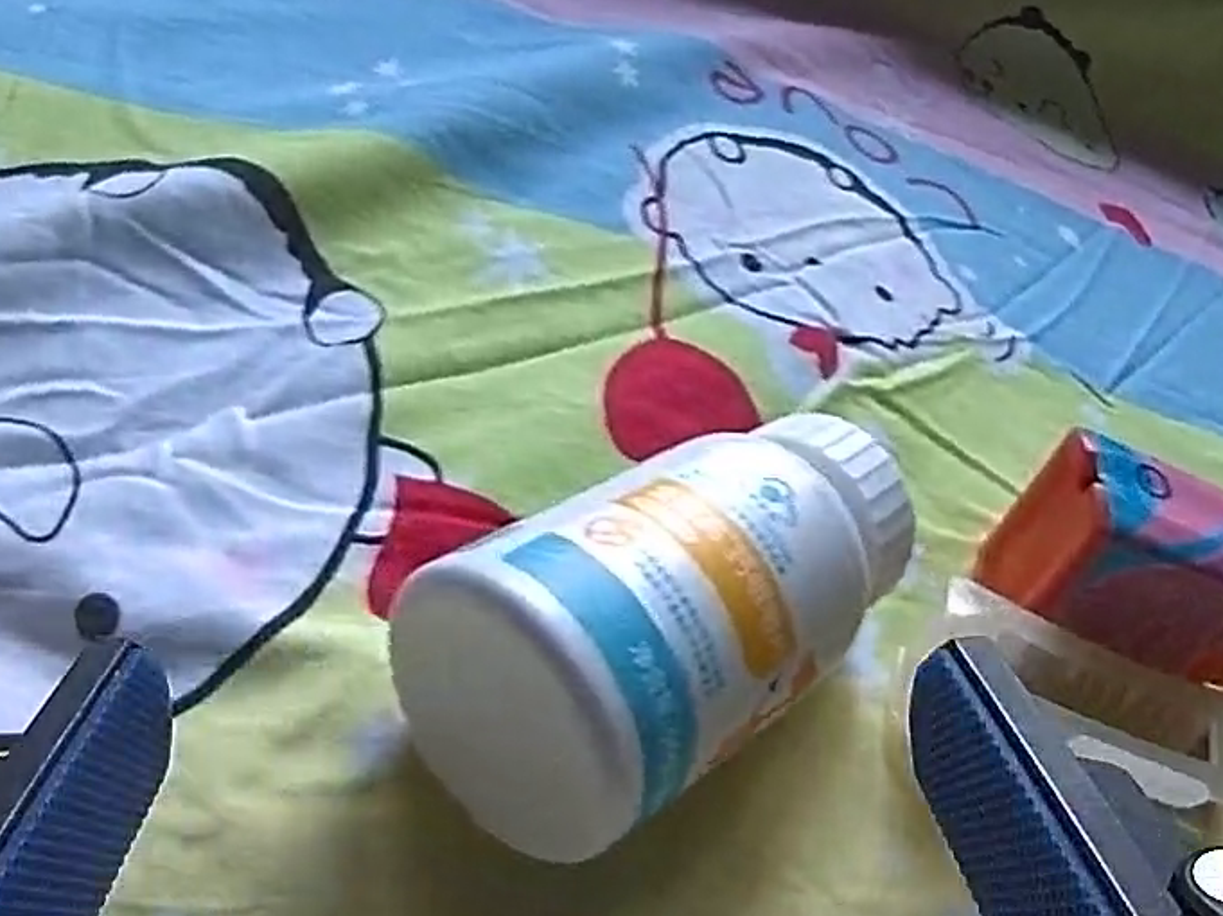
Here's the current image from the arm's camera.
object width the white pill bottle:
5 cm
the cartoon bedsheet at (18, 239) depth value:
22 cm
distant one of the orange-red box, the white pill bottle:
the orange-red box
